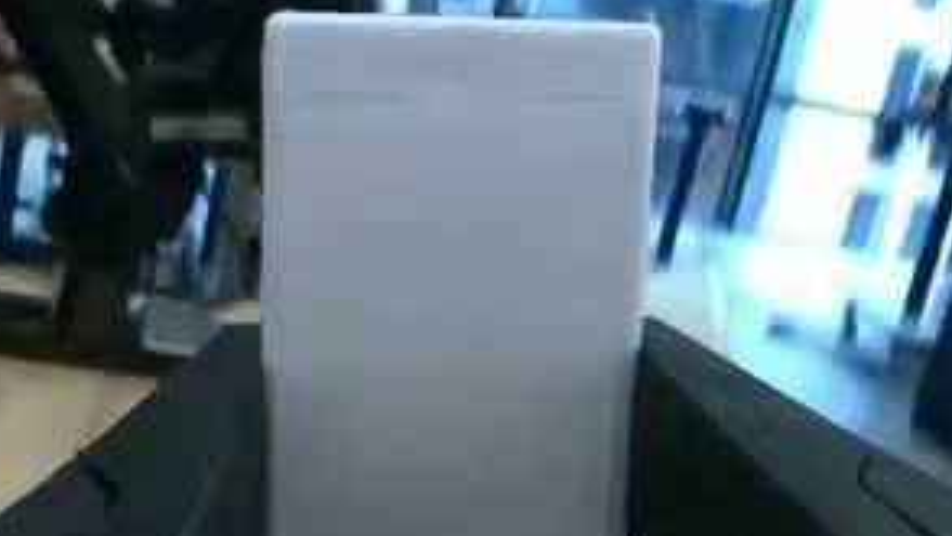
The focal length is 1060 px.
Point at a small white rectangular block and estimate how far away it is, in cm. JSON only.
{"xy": [456, 339], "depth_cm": 9.8}
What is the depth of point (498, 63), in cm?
9.6
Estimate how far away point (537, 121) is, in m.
0.10
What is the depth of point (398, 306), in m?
0.10
